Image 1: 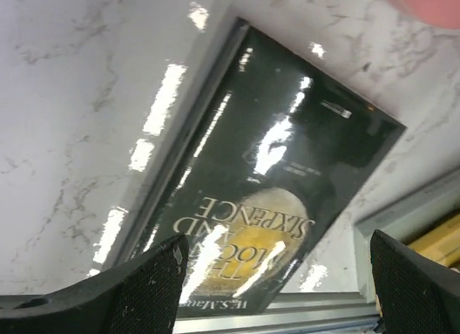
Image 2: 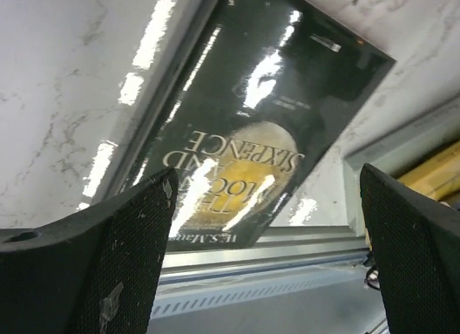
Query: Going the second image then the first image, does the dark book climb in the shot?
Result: no
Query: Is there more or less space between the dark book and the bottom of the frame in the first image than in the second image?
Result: less
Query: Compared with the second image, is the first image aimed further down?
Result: no
